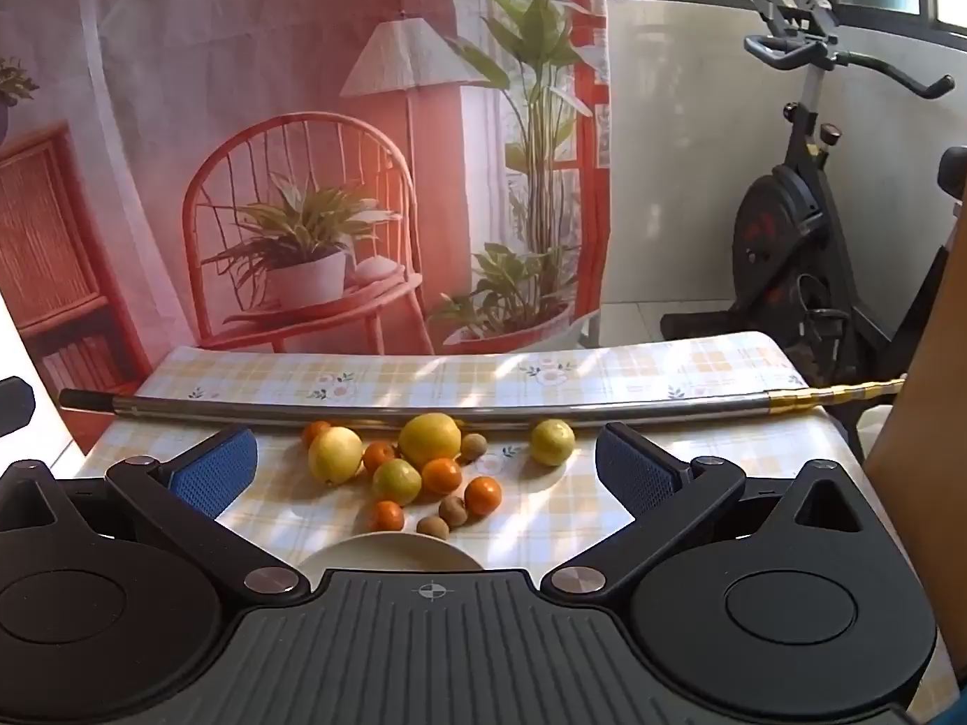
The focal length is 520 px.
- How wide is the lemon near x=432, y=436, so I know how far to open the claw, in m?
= 0.064
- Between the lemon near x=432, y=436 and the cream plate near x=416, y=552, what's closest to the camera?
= cream plate
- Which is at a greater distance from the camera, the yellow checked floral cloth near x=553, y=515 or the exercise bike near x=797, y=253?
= exercise bike
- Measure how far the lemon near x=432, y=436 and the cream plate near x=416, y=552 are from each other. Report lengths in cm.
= 12.6
